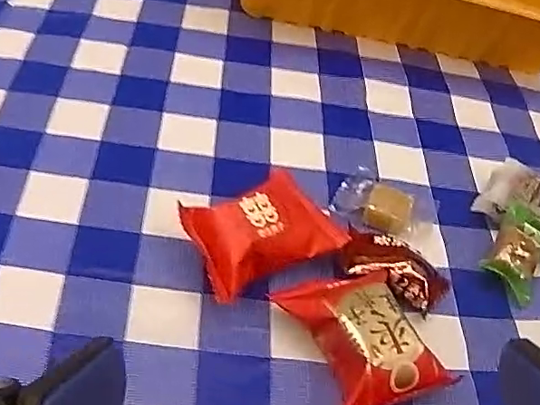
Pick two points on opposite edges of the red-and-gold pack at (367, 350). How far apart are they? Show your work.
Real span ≈ 5.5 cm
Edges: (326, 280), (399, 403)
Span in the image = √((399 − 326)² + (403 − 280)²) = 143 px
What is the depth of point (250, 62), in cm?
38.9
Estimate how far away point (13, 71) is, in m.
0.337
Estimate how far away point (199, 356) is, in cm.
24.8
